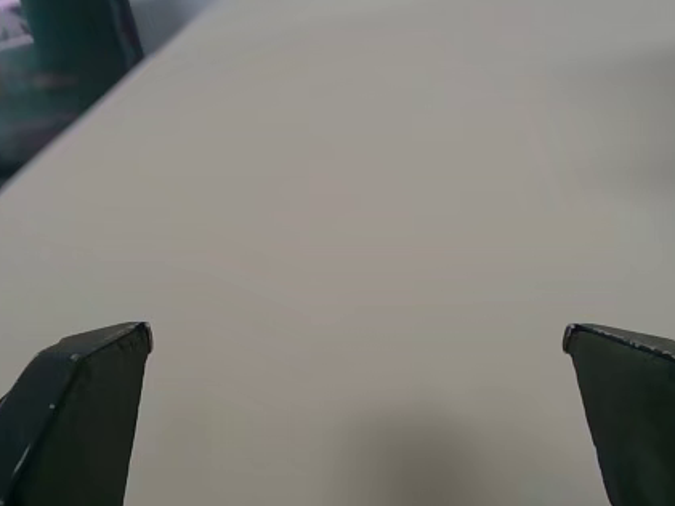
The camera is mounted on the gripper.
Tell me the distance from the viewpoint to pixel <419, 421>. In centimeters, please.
13.2 cm
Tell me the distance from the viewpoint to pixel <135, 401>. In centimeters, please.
9.4 cm
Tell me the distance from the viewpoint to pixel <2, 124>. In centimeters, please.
81.1 cm
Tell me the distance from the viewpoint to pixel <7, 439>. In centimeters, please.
6.1 cm
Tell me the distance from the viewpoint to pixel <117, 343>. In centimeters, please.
8.4 cm
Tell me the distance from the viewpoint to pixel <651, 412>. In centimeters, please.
8.0 cm
